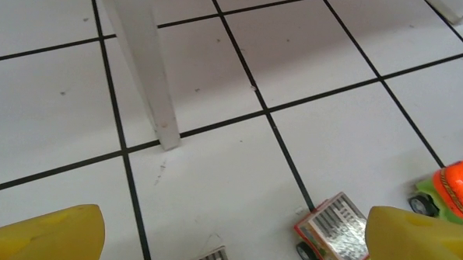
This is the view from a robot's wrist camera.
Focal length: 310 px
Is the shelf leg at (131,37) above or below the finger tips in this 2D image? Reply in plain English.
In the 2D image, the shelf leg at (131,37) is above the finger tips.
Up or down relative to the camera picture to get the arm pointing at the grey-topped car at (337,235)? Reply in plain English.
The gripper should go down.
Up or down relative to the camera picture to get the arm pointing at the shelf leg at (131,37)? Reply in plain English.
The gripper should go up.
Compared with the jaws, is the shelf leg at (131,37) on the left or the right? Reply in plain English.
Left.
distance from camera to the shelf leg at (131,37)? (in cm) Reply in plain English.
About 11.3 centimeters.
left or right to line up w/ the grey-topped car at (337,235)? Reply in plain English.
right
